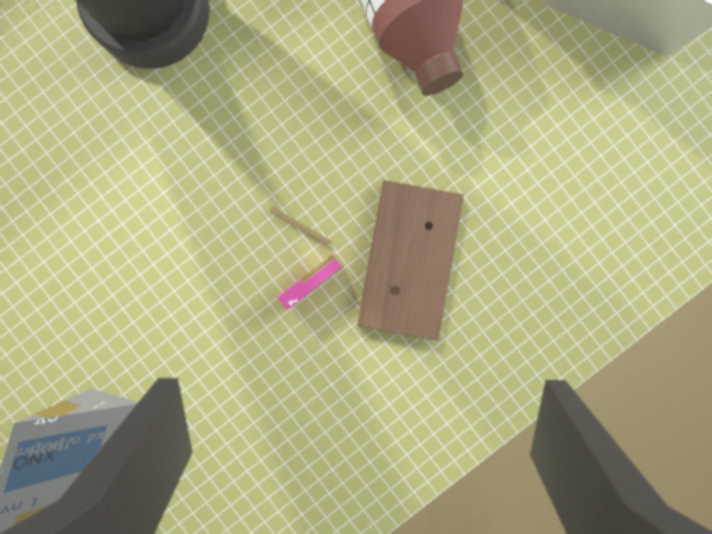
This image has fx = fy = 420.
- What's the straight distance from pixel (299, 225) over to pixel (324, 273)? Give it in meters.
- 0.044 meters
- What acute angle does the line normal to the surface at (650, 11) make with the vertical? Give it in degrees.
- 90°
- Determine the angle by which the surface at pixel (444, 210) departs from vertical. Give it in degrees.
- 90°
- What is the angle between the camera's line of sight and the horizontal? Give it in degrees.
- 89°
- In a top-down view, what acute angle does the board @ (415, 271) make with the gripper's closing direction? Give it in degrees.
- 80°
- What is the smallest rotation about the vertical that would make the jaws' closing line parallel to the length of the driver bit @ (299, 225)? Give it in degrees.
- 30°
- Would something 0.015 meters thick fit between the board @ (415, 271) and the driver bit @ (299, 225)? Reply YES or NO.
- YES
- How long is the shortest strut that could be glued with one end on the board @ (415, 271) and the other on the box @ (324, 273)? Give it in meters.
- 0.018 meters
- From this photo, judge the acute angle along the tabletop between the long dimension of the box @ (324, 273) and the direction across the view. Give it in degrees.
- 38°
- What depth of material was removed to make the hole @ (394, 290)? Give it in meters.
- 0.004 meters
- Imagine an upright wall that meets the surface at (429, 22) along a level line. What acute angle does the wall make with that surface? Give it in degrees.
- 57°
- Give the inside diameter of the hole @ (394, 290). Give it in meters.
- 0.007 meters
